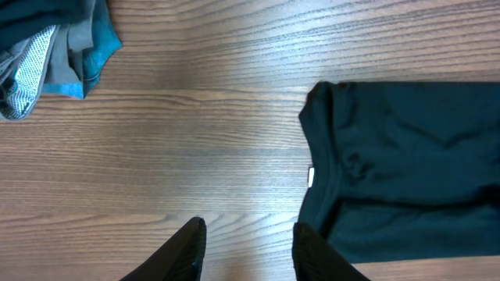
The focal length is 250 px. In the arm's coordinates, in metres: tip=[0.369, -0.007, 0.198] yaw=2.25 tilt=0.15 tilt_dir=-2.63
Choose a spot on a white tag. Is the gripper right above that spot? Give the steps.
White tag: pixel (311, 168)
Where the gripper would land: (245, 116)
Offset right in the image ≈ 0.081 m
Offset up in the image ≈ -0.065 m
Image right, in the arm's axes = (cos(yaw), sin(yaw)) = (cos(2.25), sin(2.25)) = (-0.628, 0.778)
Image up, in the arm's axes = (-sin(yaw), cos(yaw)) = (-0.778, -0.628)
Move = offset right * image right + offset up * image up = 0.081 * (-0.628, 0.778) + (-0.065) * (-0.778, -0.628) = (0.000, 0.104) m
New position = tip + move = (0.369, -0.007) + (0.000, 0.104) = (0.369, 0.097) m
Length of the move = sqrt(0.000^2 + 0.104^2) = 0.104 m
Lined up (within 0.02 m)? 0.104 >= 0.02, so no
